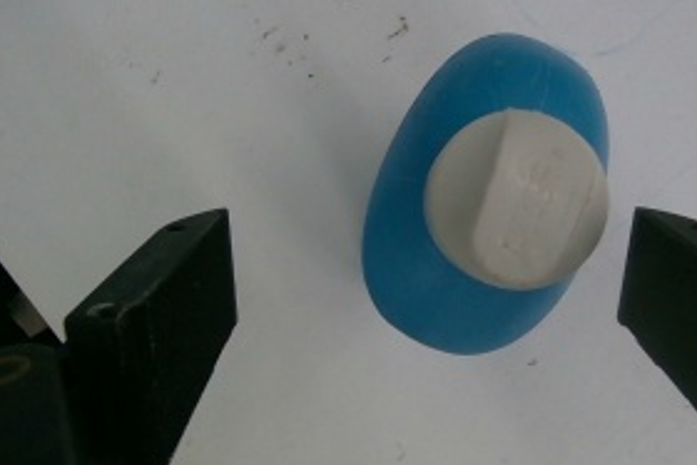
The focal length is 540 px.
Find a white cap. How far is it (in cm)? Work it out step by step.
Location: (516, 182)
Edges: (426, 200), (606, 200)
Size in pixels = 606 − 426 = 180 px
True size ≈ 3.2 cm
Distance from the camera = focal length × true size ÷ size in pixels = 540 × 3.2 ÷ 180 = 9.6 cm
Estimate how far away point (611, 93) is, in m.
0.289
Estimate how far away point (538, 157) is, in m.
0.095
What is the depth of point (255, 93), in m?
0.286
